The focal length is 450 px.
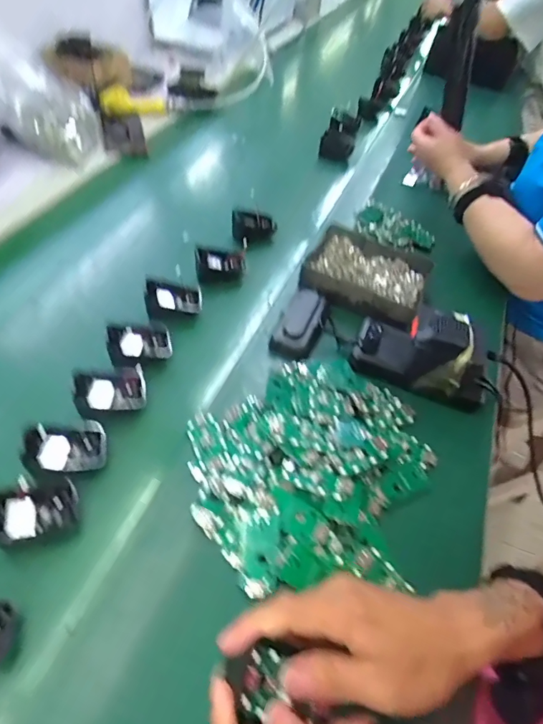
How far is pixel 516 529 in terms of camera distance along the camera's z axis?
116.2cm

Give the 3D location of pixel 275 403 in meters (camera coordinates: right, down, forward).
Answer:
(0.004, 0.043, 0.463)

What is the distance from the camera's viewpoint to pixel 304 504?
1.317 feet

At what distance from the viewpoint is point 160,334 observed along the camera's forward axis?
0.52 metres

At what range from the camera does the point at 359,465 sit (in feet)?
1.40

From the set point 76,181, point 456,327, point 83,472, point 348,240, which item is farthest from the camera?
point 76,181

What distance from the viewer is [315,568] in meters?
0.37

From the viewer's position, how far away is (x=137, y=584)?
1.207 feet

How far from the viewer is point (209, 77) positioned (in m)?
1.21

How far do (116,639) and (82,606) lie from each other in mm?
38

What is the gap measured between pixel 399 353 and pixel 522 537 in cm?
93.6

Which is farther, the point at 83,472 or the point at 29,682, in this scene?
the point at 83,472

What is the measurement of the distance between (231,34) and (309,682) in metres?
1.44

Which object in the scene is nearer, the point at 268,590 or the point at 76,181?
the point at 268,590

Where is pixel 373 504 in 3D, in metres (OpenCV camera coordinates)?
(0.095, 0.132, 0.418)

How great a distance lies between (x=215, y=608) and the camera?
37.3cm

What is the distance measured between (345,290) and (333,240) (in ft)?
0.35

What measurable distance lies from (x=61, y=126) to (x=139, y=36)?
1.892 ft

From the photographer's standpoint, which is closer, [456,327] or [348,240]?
[456,327]

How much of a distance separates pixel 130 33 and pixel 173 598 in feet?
4.26

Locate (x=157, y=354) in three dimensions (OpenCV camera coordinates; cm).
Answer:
(-12.8, -0.8, 50.6)

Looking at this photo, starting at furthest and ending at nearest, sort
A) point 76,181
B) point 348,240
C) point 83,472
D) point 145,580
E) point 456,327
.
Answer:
point 76,181
point 348,240
point 456,327
point 83,472
point 145,580

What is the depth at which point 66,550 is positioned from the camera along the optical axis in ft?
1.28
